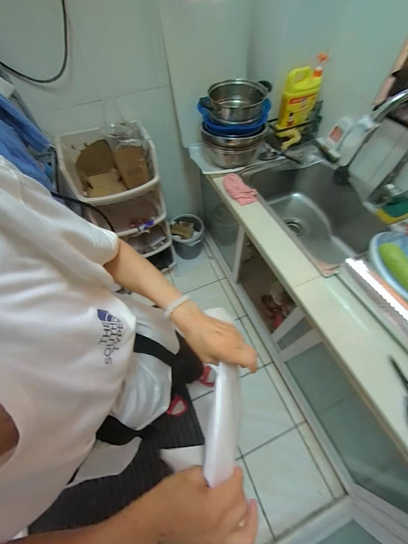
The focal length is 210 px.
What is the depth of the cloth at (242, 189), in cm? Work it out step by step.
Opposite edges: (223, 177), (253, 202)
Physical size ≈ 15.5 cm
Size in pixels = √((253 − 223)² + (202 − 177)²) = 39 px
Depth = focal length × physical size / size in pixels = 210 × 15.5 / 39 = 83.5 cm
